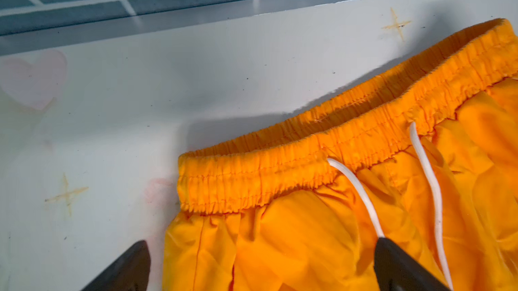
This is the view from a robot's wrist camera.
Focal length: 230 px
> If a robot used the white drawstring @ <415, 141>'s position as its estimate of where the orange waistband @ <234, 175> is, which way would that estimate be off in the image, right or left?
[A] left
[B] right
[B]
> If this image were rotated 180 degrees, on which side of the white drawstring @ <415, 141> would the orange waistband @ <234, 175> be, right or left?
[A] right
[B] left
[A]
